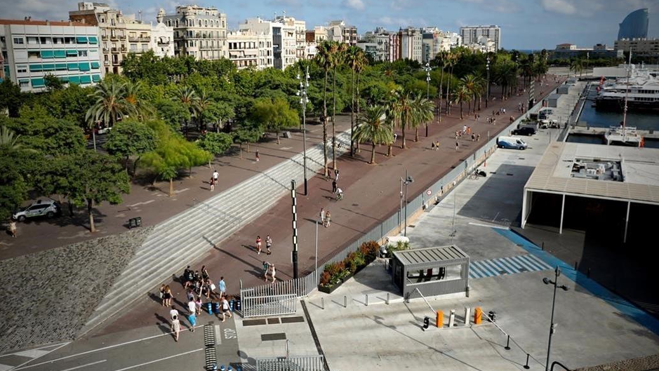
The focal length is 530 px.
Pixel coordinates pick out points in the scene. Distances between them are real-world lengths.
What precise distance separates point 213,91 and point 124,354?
51.9 metres

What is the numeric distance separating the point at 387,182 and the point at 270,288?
2611 cm

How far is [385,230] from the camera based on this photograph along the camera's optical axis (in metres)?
39.1

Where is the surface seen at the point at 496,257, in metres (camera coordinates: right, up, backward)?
(11.29, -4.88, -35.68)

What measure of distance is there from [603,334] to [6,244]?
118 ft

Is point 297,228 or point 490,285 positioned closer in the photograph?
point 490,285

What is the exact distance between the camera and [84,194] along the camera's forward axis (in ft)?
116

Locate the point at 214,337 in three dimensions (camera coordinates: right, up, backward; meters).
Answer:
(-5.75, -7.60, -26.37)

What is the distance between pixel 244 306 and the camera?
28563mm

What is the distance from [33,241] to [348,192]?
26661mm

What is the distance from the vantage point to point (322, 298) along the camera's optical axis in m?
30.0

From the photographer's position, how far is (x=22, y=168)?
3479 centimetres

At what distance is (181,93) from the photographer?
64.9 m

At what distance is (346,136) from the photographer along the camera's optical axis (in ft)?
240

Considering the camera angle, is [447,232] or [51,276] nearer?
[51,276]

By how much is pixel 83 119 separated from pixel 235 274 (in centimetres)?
3622

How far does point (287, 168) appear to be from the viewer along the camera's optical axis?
56.3 m

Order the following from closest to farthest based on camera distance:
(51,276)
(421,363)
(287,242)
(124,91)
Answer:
(421,363), (51,276), (287,242), (124,91)

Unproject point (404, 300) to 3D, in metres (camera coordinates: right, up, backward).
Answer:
(4.28, -6.52, -29.93)

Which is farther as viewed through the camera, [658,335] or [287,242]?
[287,242]

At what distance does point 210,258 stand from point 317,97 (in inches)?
1843

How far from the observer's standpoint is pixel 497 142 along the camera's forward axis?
73.0 meters

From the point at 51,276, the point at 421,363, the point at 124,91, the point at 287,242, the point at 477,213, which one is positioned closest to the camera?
the point at 421,363
